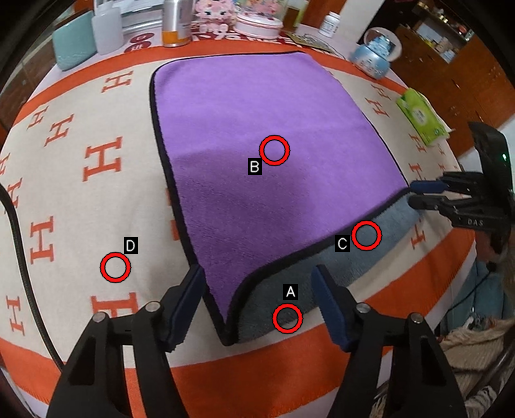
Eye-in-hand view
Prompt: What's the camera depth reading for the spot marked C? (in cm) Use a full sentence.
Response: The spot marked C sits 16.2 centimetres from the camera.

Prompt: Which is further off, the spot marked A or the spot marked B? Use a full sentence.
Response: Of the spot marked A and the spot marked B, the one with the larger depth is the spot marked B.

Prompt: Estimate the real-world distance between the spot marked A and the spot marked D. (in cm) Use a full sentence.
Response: In the real scene, the spot marked A and the spot marked D are separated by 13.6 centimetres, point to point.

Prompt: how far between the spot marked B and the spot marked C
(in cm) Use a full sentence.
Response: The spot marked B and the spot marked C sit about 11.8 centimetres from each other.

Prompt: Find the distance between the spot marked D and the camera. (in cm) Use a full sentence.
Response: From the viewpoint of this photo, the spot marked D is 12.3 centimetres away.

